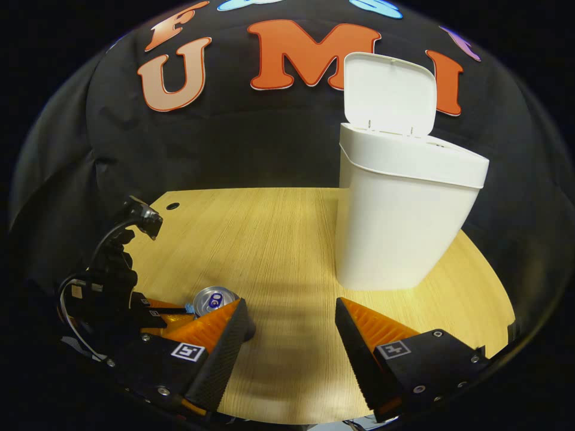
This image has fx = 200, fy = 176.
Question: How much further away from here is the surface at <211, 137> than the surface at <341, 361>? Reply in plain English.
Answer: 14.4 inches behind.

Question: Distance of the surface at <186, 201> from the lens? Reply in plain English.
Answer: It's 27.2 inches away.

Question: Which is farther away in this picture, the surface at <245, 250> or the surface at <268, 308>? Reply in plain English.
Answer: I think the surface at <245, 250>.

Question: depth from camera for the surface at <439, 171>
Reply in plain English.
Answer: Its depth is about 6.2 inches.

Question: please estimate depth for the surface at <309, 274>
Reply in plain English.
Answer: 14.4 inches, roughly.

